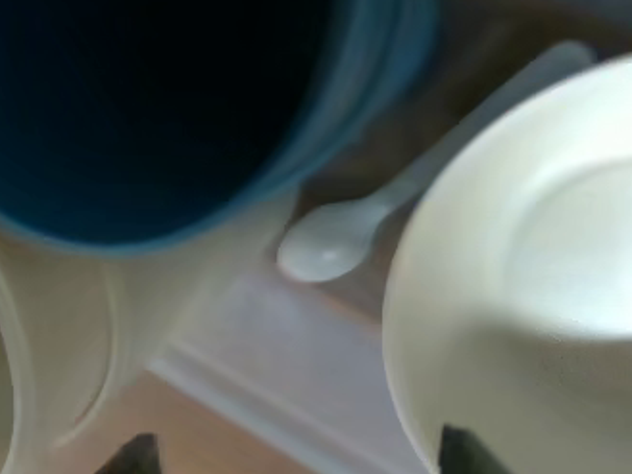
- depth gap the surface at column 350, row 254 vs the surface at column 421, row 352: 3 inches.
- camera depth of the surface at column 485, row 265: 10 inches.
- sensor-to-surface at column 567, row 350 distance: 10 inches.
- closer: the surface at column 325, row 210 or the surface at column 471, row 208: The surface at column 471, row 208.
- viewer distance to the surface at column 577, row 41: 10 inches.
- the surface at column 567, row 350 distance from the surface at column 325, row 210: 5 inches.
